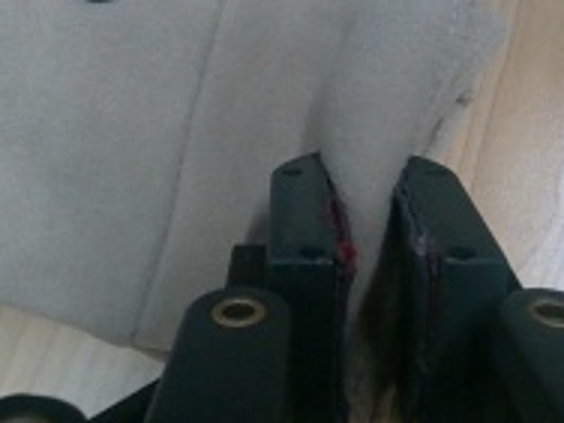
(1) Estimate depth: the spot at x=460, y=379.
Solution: 3.1 in from the camera.
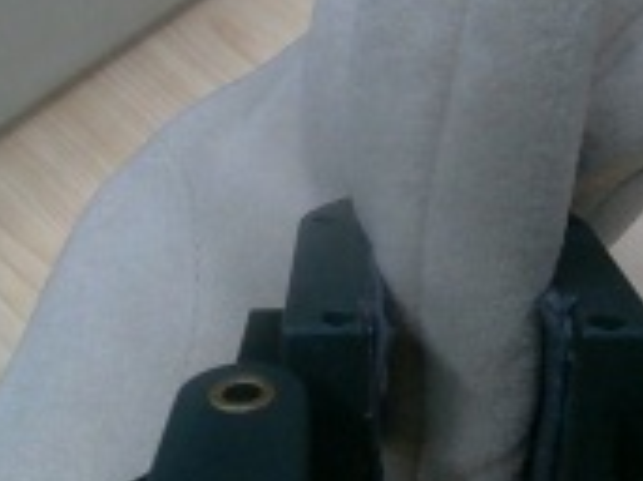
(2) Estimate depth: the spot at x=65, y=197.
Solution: 10.2 in from the camera.
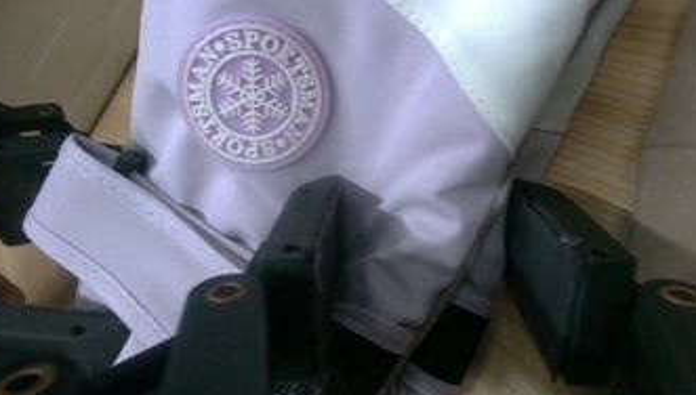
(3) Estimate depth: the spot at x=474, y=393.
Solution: 3.7 in from the camera.
